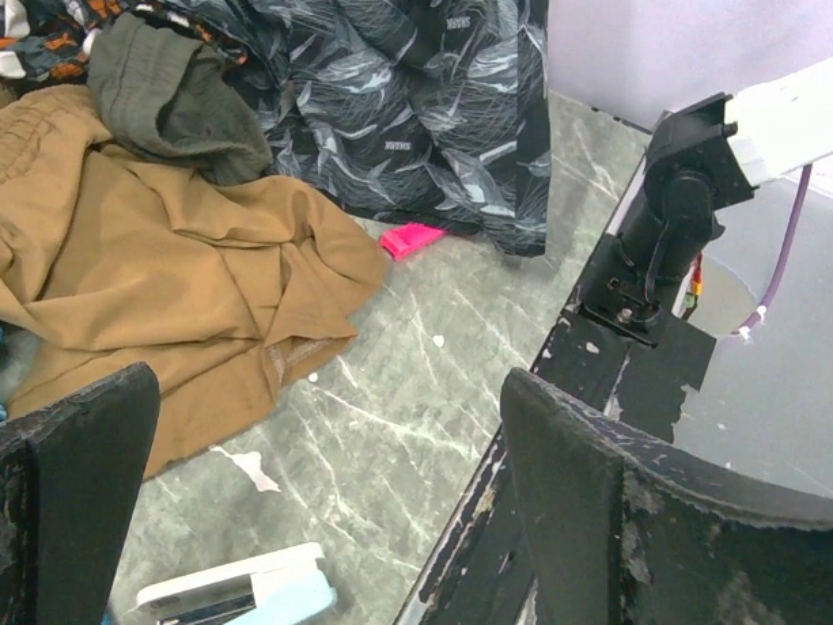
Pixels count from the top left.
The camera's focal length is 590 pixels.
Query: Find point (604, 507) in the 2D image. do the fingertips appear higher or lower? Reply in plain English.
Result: The fingertips are higher in the 2D image.
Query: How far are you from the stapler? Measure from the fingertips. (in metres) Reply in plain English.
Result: The stapler sits 0.225 meters from the gripper's fingertips.
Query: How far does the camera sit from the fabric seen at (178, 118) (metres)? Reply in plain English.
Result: From the lens, the fabric seen at (178, 118) is about 0.482 meters away.
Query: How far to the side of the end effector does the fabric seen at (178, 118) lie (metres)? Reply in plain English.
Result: In the left-right direction, the fabric seen at (178, 118) is displaced from the claw by 0.140 meters left.
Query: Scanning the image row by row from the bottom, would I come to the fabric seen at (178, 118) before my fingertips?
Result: No.
